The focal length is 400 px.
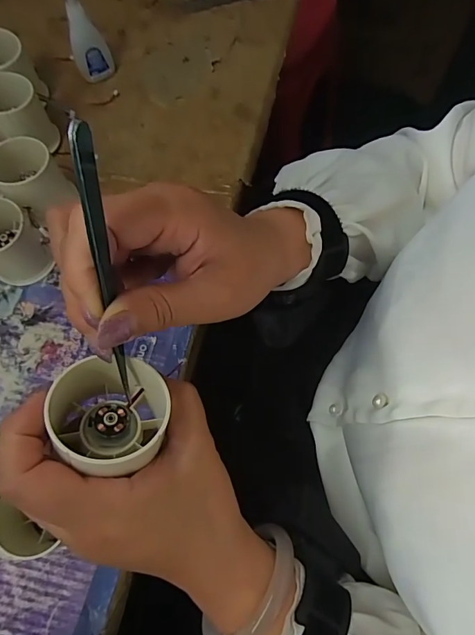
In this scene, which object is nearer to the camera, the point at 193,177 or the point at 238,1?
the point at 193,177

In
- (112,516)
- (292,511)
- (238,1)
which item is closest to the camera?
(112,516)

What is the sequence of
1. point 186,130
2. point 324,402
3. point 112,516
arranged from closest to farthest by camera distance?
point 112,516, point 324,402, point 186,130

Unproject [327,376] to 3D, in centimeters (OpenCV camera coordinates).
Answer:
(8.0, 5.3, 34.1)

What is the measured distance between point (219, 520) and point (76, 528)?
6.5 cm

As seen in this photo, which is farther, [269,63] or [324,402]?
[269,63]

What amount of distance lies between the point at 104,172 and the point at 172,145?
0.07 meters

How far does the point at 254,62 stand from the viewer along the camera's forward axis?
44.0 centimetres

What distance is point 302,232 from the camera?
0.24 m

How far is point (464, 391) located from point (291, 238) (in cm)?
12.5

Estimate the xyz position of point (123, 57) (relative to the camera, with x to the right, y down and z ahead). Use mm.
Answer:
(-118, -272, 456)

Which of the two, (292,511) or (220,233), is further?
(292,511)

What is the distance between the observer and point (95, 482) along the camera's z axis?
173mm

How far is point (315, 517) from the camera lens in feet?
0.85

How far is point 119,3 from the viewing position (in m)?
0.48

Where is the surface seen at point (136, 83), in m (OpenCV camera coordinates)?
(-0.102, -0.238, 0.440)

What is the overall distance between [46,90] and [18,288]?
226 millimetres

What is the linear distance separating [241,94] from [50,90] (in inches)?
7.82

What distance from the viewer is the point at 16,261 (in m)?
0.36

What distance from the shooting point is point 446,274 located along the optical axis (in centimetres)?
21.7

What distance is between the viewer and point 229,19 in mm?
463

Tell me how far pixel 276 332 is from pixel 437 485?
0.14m

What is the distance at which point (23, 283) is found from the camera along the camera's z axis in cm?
36.4
